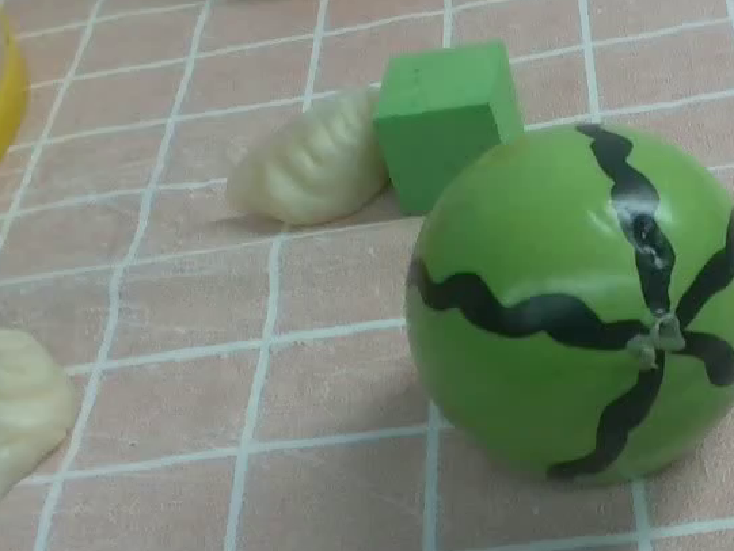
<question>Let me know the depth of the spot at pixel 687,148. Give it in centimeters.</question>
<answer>Close to 36.5 centimeters.</answer>
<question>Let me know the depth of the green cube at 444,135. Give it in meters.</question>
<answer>It's roughly 0.358 meters from the lens.</answer>
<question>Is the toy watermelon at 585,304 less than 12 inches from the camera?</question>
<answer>yep</answer>
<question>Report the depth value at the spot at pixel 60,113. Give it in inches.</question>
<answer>Roughly 18.7 inches.</answer>
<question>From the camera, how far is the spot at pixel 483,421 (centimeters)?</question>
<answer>Around 25.0 centimeters.</answer>
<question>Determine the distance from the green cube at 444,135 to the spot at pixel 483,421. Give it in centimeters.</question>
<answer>They're about 12.9 centimeters apart.</answer>
